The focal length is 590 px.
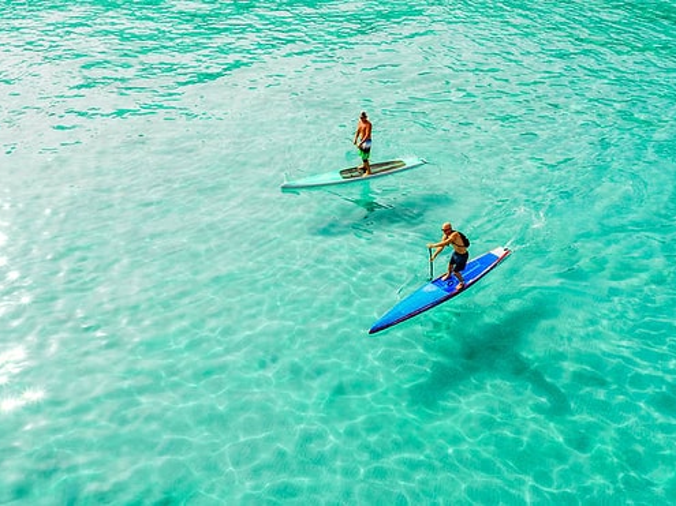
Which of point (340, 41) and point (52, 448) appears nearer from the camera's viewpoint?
point (52, 448)

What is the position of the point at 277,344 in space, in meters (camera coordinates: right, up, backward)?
(-1.44, -2.21, -14.23)

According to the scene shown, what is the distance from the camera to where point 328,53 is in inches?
1262

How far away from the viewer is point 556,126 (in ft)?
78.0

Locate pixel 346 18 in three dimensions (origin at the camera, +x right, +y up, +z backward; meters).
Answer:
(0.54, 15.02, -37.52)

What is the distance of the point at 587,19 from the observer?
3549 cm

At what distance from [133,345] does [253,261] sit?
418 centimetres

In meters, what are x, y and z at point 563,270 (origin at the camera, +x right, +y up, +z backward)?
(6.25, -0.49, -15.98)

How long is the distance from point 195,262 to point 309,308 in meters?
4.00

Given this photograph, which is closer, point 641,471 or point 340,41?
point 641,471

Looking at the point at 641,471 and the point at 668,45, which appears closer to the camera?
the point at 641,471

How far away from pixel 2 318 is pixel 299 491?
9.48 metres

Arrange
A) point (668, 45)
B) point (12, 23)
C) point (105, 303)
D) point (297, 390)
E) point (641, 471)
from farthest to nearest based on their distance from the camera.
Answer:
1. point (12, 23)
2. point (668, 45)
3. point (105, 303)
4. point (297, 390)
5. point (641, 471)

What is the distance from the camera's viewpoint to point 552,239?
17197 millimetres

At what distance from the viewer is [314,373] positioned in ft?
43.9

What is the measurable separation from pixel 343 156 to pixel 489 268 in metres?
9.05

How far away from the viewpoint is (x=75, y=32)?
3570 cm

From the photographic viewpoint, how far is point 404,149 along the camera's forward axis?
2279 cm

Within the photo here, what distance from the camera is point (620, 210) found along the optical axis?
60.0ft

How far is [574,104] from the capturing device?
2548 cm

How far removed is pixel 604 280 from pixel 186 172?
1463cm

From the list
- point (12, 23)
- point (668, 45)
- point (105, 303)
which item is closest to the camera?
point (105, 303)

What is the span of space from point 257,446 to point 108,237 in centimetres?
945
